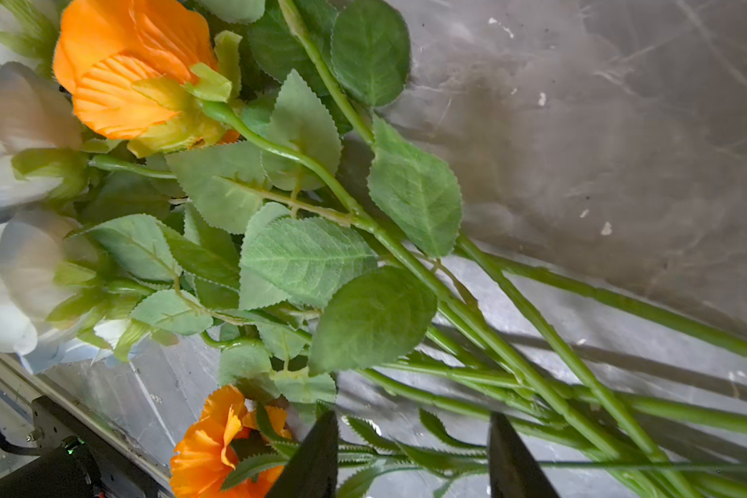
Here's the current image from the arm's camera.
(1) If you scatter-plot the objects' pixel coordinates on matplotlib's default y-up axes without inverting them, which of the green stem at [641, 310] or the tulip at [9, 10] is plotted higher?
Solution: the green stem
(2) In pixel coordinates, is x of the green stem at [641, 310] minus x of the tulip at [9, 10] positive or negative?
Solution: positive
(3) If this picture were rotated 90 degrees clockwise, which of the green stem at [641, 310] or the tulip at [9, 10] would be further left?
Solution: the green stem
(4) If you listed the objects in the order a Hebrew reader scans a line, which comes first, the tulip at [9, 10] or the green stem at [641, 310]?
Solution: the green stem
